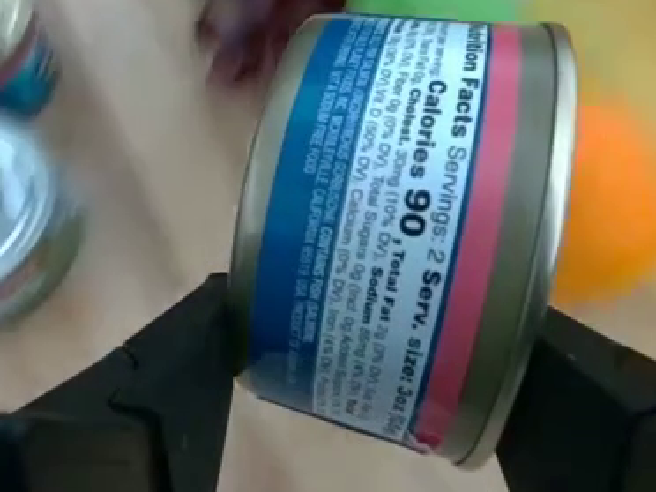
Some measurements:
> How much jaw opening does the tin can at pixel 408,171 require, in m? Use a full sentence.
A gripper closing on the tin can at pixel 408,171 needs an opening of about 0.043 m.
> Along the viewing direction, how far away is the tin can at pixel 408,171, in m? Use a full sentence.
From the lens, the tin can at pixel 408,171 is about 0.076 m away.
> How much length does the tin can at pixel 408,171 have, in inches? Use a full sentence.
In the real world, the longest dimension of the tin can at pixel 408,171 is about 2.6 in.
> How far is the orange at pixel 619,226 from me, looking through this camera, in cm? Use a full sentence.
In camera coordinates, the orange at pixel 619,226 has a depth of 18.1 cm.
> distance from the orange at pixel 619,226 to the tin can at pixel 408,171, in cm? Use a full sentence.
The distance of the orange at pixel 619,226 from the tin can at pixel 408,171 is about 13.8 cm.
